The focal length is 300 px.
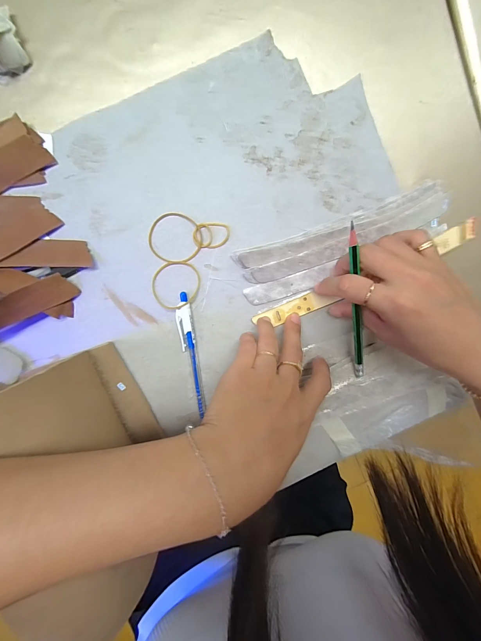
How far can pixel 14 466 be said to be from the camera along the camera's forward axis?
151mm

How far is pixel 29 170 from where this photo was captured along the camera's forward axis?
0.251 m

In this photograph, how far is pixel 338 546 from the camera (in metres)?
0.244

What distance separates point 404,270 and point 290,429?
14.4cm

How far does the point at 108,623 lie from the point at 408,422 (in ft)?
1.020

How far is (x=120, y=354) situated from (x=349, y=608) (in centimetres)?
26.0

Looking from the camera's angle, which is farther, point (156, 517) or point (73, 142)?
point (73, 142)

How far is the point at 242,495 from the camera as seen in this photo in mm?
168

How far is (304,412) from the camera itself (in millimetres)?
216

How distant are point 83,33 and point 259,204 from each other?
0.648ft

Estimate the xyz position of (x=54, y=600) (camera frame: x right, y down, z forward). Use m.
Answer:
(-0.115, 0.173, 0.183)

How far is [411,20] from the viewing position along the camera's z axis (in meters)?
0.261

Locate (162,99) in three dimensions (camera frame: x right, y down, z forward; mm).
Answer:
(-67, -190, 254)

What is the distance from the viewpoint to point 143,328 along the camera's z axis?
285 millimetres

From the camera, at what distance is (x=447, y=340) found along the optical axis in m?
0.215

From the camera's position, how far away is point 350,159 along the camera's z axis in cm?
27.3

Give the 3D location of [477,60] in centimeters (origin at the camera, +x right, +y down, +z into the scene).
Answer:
(22.1, -24.3, 27.6)

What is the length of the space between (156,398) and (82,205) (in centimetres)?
19.2

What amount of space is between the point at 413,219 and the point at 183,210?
0.212m

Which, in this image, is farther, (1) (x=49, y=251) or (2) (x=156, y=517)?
(1) (x=49, y=251)
